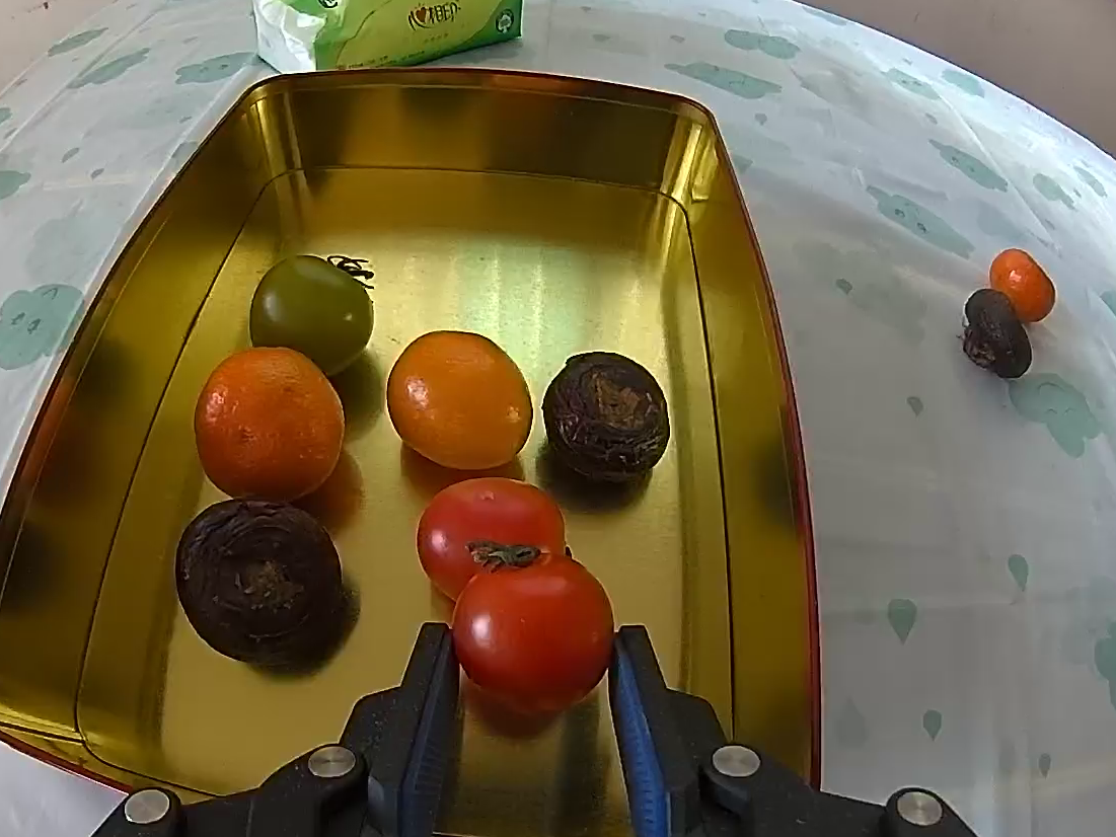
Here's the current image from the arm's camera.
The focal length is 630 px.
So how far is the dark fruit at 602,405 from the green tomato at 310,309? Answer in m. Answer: Close to 0.08 m.
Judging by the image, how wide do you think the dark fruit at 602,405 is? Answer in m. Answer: Something like 0.03 m.
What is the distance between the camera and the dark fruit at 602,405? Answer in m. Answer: It's about 0.16 m away.
